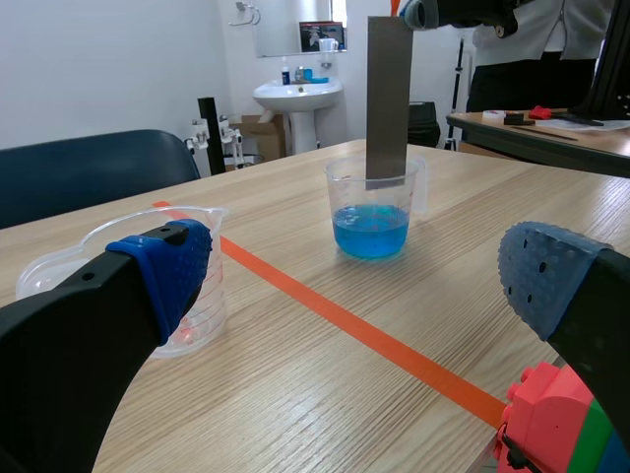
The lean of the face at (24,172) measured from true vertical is 25 degrees.
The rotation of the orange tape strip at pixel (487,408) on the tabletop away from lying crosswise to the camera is 49 degrees.
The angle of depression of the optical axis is 25 degrees.
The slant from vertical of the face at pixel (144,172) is 29 degrees.
